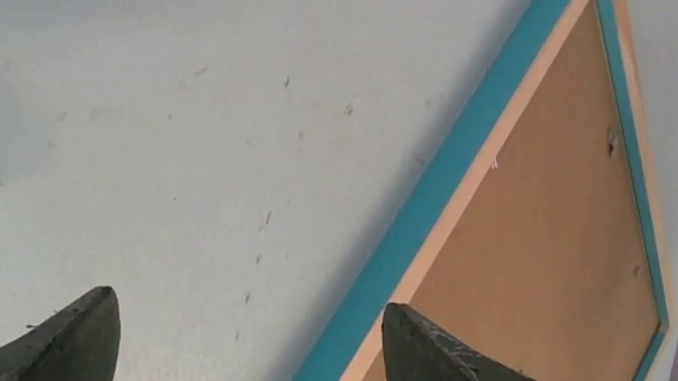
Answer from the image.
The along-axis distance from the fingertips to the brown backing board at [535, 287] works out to fourteen centimetres.
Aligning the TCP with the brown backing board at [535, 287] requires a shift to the right.
